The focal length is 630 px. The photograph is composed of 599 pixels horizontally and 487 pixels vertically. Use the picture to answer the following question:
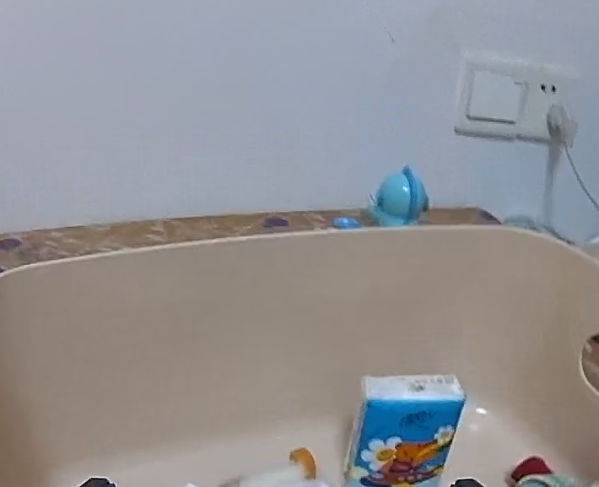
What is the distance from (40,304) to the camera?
243 millimetres

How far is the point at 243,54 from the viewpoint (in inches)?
21.81

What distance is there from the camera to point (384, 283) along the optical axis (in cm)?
31.1

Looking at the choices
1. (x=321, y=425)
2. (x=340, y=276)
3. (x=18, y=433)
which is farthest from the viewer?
(x=321, y=425)

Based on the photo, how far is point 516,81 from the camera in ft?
2.177

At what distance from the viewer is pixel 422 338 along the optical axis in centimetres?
33.3

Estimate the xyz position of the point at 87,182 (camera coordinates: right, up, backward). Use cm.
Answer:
(-19.1, 5.9, -55.1)

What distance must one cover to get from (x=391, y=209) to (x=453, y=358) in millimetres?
247

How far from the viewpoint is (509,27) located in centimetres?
63.6

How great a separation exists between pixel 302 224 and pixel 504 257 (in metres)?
0.295

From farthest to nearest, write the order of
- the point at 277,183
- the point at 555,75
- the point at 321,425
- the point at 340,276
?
1. the point at 555,75
2. the point at 277,183
3. the point at 321,425
4. the point at 340,276

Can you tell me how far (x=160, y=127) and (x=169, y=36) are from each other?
8.4 cm

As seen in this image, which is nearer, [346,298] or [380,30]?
[346,298]

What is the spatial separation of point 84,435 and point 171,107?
0.349 metres

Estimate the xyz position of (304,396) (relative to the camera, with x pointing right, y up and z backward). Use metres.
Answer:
(0.003, -0.078, -0.318)

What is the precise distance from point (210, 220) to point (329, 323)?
1.011 feet

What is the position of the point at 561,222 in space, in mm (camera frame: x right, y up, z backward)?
(344, 36, -782)

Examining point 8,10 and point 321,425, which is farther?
point 8,10

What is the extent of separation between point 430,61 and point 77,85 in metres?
0.345

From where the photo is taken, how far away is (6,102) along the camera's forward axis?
0.494 m

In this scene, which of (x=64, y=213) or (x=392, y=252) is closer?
(x=392, y=252)

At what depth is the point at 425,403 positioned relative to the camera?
266mm

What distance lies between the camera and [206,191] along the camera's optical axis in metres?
0.597
